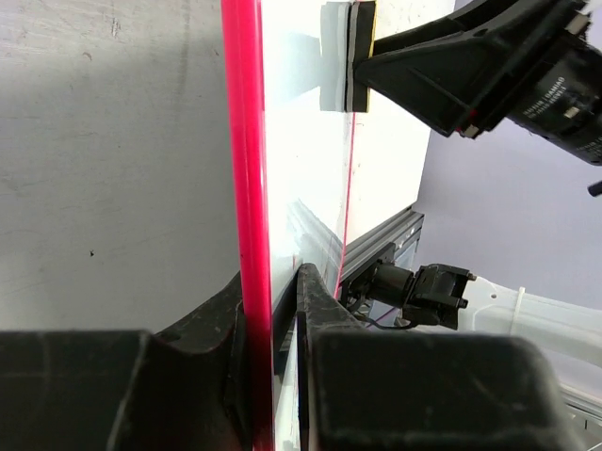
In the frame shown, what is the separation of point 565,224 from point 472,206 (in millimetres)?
163

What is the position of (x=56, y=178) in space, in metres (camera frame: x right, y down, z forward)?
(-0.111, -0.021, 0.164)

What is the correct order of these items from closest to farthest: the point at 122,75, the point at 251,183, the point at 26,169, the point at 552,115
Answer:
the point at 251,183 → the point at 26,169 → the point at 122,75 → the point at 552,115

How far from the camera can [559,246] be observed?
0.706m

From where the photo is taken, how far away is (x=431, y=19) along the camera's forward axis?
0.557 meters

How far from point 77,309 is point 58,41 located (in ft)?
0.417

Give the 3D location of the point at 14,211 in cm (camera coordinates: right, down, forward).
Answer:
(-12.2, -0.6, 15.3)

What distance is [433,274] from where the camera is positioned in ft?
1.739

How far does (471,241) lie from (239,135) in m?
0.813

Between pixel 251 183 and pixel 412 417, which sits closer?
pixel 412 417

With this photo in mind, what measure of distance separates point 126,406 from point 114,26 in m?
0.187

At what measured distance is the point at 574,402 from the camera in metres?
0.752

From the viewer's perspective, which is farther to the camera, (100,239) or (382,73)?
(382,73)

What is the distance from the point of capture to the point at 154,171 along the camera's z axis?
0.208m

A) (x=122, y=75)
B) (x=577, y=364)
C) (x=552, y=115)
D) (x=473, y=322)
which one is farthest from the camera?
(x=577, y=364)

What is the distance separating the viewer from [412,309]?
0.531 meters

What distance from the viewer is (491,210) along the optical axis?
0.753 m

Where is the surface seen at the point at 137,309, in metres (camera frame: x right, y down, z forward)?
(-0.100, 0.051, 0.221)

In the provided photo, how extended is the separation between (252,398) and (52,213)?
13.4cm

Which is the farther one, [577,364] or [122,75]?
[577,364]

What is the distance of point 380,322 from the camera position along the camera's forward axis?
63.2cm

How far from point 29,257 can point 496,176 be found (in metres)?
0.768

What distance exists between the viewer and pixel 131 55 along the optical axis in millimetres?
179
